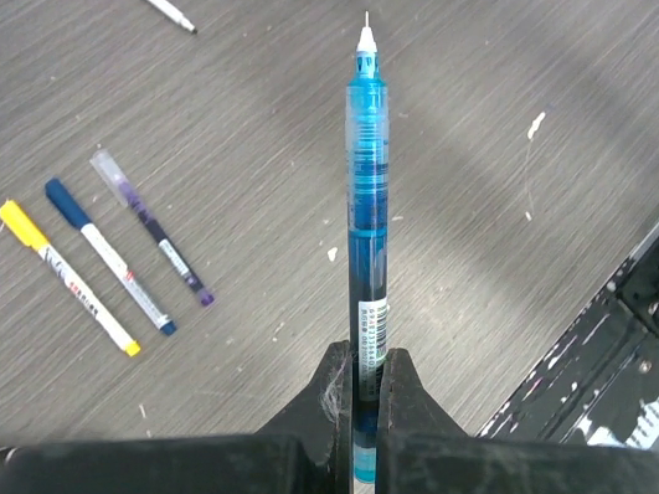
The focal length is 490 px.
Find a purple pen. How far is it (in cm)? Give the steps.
Position in the image: (104, 164)
Endpoints: (96, 152), (206, 305)
Span in pixels = √((206 - 96)² + (305 - 152)²) = 188 px
Actual span ≈ 14.0 cm
Depth = focal length · actual span / span in pixels = 490 · 14.0 / 188 = 36.5 cm
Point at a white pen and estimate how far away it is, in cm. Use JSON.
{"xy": [192, 30], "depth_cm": 39.5}
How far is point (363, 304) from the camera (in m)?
0.121
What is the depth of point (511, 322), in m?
0.424
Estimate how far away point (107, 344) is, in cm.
35.1
